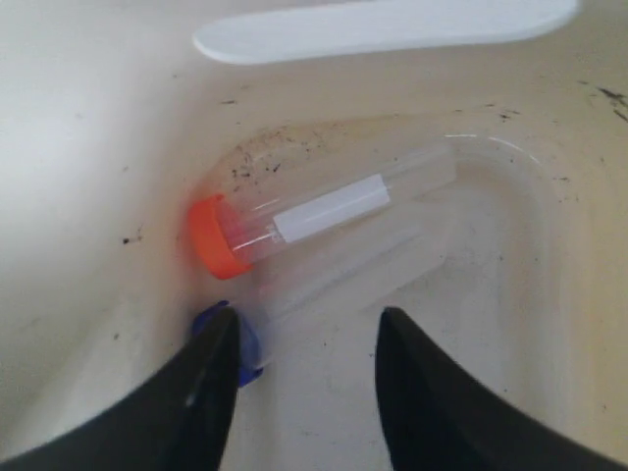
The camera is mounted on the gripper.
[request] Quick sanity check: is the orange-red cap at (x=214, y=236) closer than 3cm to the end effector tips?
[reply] no
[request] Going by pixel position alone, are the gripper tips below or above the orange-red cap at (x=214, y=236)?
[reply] below
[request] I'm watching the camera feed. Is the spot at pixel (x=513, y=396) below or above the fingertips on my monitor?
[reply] below
